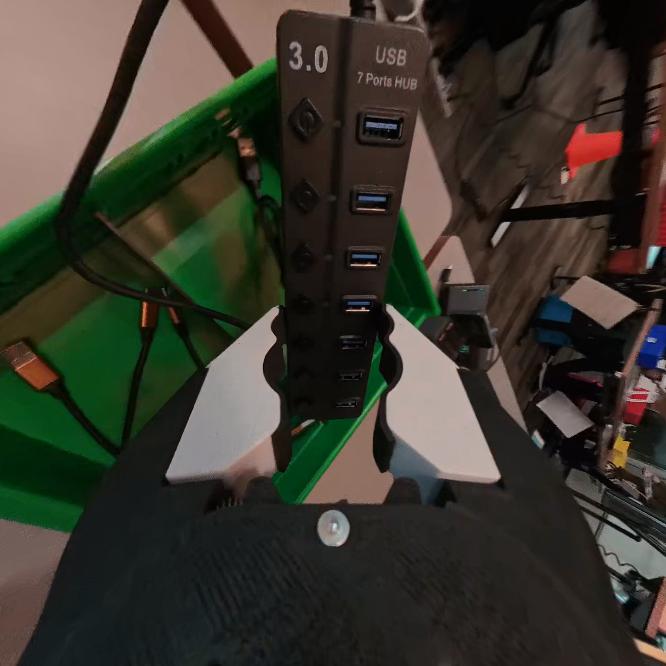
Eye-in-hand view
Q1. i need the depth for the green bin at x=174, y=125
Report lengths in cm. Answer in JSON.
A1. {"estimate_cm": 11}

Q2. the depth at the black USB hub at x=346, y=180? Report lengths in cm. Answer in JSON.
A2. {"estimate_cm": 10}

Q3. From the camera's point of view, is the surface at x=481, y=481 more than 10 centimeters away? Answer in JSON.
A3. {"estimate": false}

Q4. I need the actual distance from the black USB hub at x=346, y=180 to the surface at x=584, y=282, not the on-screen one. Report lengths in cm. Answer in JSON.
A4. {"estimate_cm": 317}

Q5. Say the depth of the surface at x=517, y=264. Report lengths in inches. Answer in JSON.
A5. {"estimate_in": 89}

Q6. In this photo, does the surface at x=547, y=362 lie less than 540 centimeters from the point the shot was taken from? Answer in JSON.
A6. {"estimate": true}

